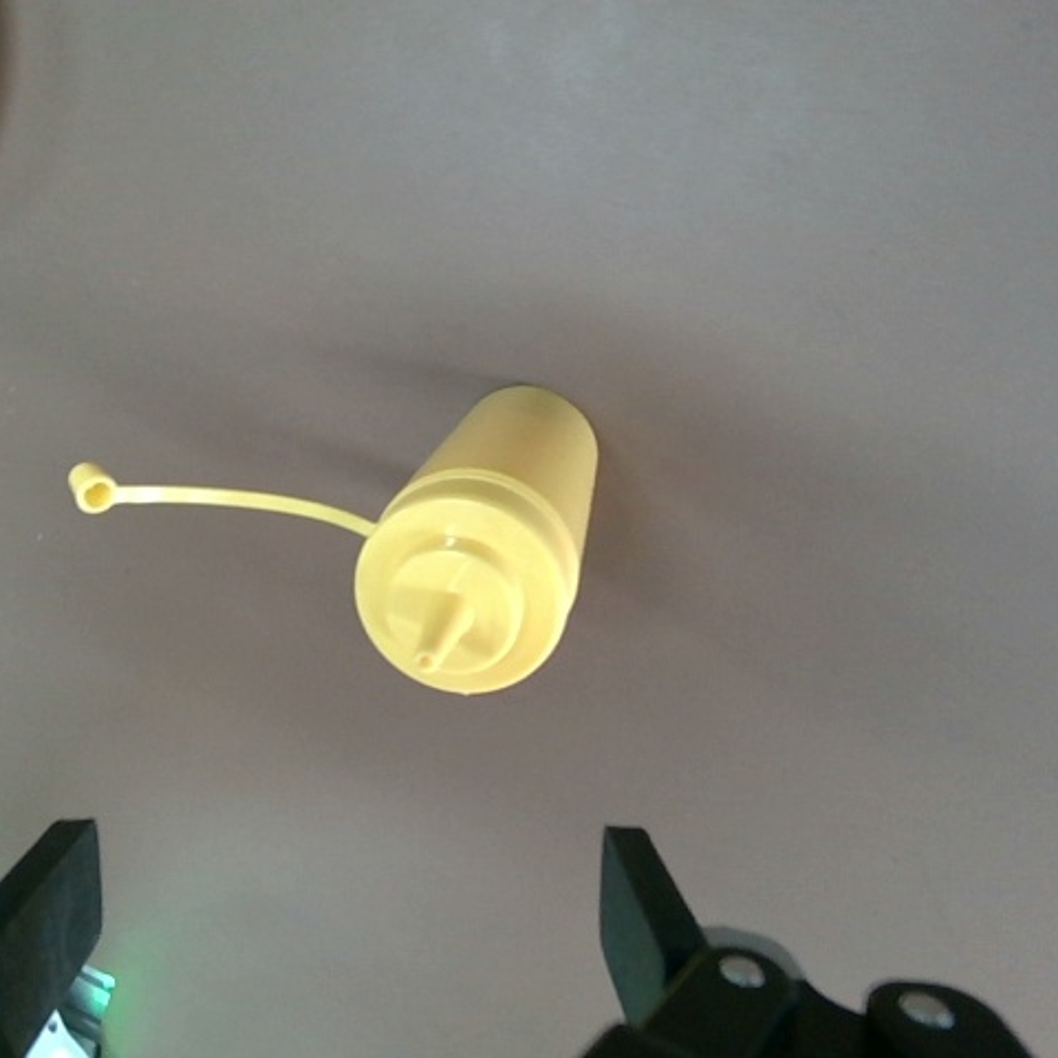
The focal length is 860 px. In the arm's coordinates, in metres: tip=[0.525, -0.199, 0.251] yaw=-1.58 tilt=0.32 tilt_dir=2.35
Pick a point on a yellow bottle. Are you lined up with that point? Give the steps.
Yellow bottle: pixel (470, 560)
Going straight down, the gripper lands at: (432, 668)
Offset right in the picture: about 0.008 m
Offset up in the picture: about 0.028 m
Picture right, in the arm's axes = (cos(yaw), sin(yaw)) = (cos(-1.58), sin(-1.58)) = (-0.009, -1.000)
Picture up, in the arm's axes = (-sin(yaw), cos(yaw)) = (1.000, -0.009)
Move = offset right * picture right + offset up * picture up = 0.008 * (-0.009, -1.000) + 0.028 * (1.000, -0.009) = (0.028, -0.008) m
New position = tip + move = (0.525, -0.199) + (0.028, -0.008) = (0.553, -0.207) m
Length of the move = sqrt(0.028^2 + (-0.008)^2) = 0.029 m
Lined up (within 0.02 m)? 0.029 >= 0.02, so no
